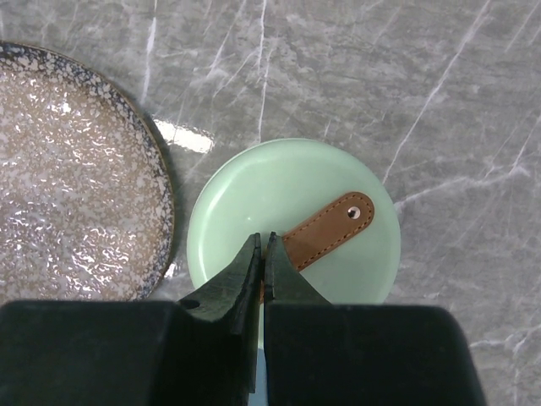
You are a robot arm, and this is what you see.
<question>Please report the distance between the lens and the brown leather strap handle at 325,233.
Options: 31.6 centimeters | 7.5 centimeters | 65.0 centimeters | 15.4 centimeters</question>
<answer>15.4 centimeters</answer>
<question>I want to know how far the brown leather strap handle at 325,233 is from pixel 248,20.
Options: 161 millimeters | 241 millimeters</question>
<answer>241 millimeters</answer>
